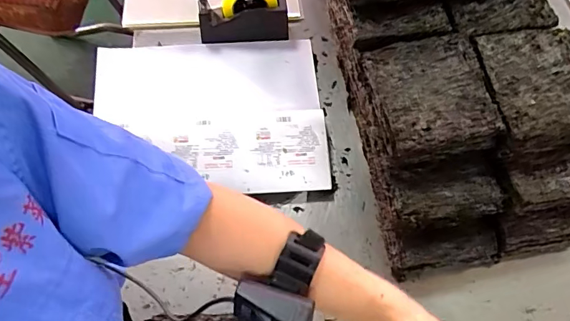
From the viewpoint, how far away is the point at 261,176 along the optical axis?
0.843 m

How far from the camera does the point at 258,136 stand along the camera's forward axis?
33.92 inches

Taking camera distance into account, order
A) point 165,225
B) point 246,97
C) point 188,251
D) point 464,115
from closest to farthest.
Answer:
point 165,225, point 188,251, point 464,115, point 246,97

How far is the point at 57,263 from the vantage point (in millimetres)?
270

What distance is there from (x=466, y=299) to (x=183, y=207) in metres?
0.595

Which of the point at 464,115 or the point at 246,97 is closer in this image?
the point at 464,115

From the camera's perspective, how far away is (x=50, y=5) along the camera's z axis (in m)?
1.254

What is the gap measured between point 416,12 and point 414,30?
0.134 feet

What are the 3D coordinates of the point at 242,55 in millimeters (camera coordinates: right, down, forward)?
(-95, -233, 990)

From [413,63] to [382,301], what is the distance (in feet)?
1.494

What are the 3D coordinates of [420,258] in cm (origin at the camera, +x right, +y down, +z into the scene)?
(22.4, 16.1, 73.4)

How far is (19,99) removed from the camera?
254mm

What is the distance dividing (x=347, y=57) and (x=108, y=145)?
24.81 inches

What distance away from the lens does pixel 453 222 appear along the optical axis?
759mm

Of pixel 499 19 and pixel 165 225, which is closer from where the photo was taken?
pixel 165 225

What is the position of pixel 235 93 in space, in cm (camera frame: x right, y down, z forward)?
(-10.6, -14.5, 96.0)

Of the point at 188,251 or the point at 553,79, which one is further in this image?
the point at 553,79

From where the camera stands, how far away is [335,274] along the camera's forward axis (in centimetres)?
40.0

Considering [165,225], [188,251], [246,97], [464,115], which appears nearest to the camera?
[165,225]

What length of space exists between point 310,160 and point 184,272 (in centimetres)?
30.1

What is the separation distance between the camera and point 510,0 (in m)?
0.784

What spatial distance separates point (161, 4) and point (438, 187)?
1.022m

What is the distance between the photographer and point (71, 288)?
27.8 cm
